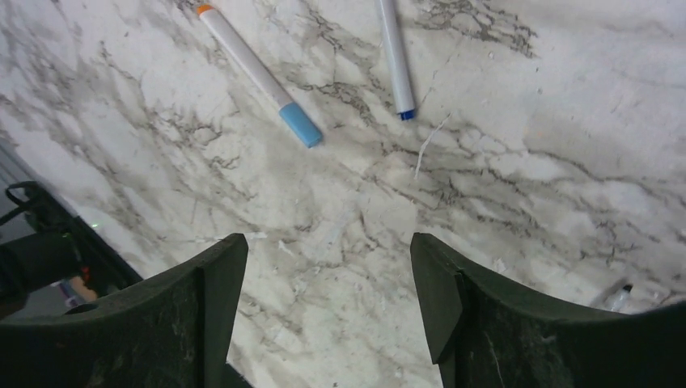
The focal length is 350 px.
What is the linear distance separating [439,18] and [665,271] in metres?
0.168

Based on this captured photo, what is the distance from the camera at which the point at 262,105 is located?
248mm

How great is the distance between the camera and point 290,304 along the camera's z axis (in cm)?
29.6

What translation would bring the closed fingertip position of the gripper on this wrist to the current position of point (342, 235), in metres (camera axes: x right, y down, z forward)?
(0.005, 0.010, 0.102)

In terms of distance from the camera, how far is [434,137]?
0.659ft

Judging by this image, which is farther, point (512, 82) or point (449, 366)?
point (512, 82)

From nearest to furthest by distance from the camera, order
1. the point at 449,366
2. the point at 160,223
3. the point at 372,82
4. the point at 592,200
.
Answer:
the point at 449,366 → the point at 592,200 → the point at 372,82 → the point at 160,223

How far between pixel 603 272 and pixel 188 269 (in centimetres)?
19.9

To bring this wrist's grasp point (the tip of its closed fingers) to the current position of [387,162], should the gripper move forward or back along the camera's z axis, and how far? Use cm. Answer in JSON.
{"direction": "forward", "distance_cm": 6.9}

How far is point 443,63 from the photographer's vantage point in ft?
0.613

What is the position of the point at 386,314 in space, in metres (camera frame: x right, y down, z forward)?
(0.029, 0.085, 0.254)

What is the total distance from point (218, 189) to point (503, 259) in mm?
223

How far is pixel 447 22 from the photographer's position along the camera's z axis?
0.590 ft

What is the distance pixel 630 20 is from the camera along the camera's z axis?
0.488ft

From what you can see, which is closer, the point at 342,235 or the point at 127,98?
the point at 342,235

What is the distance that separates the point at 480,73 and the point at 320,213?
137 millimetres

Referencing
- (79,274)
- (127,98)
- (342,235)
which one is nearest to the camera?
(342,235)

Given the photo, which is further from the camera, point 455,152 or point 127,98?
point 127,98

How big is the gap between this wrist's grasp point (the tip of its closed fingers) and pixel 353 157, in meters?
0.091

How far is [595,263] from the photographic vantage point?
18.3cm

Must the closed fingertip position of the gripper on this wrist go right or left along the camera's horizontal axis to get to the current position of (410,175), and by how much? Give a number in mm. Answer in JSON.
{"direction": "right", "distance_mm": 46}

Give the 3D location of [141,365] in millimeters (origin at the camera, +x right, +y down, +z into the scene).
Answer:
(-42, 35, 71)

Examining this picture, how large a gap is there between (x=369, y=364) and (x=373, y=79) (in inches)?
8.43

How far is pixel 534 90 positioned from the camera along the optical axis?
0.172m

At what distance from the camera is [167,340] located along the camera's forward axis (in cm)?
8.1

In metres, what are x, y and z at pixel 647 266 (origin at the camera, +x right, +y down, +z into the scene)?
(0.150, 0.035, 0.173)

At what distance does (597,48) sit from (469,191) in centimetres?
8.9
